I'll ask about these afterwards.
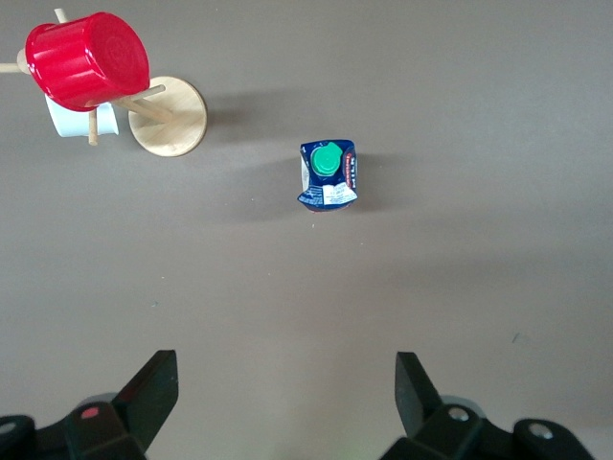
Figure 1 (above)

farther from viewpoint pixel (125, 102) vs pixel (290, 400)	pixel (290, 400)
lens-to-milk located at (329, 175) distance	40.6 cm
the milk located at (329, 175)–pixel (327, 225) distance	21.2 cm
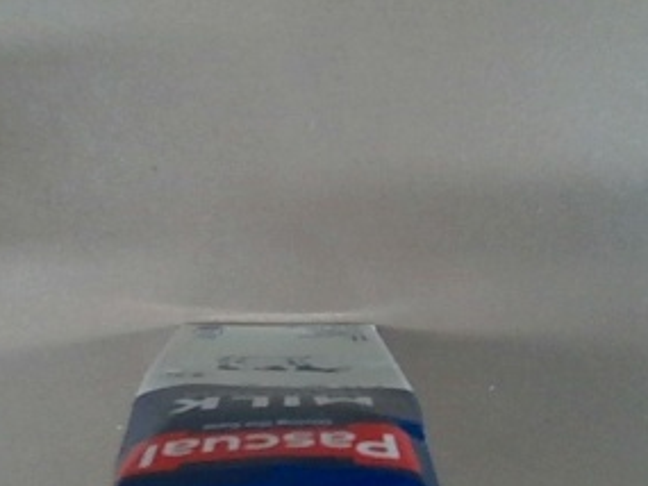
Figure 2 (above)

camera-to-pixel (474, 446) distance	34.1 cm
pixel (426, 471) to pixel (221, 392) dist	6.3 cm
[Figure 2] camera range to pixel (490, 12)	32.8 cm
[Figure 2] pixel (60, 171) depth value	32.1 cm
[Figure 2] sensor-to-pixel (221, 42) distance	32.2 cm
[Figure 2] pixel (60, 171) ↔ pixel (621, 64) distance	20.8 cm
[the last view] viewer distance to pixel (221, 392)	21.1 cm
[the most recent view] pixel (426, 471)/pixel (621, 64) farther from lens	pixel (621, 64)
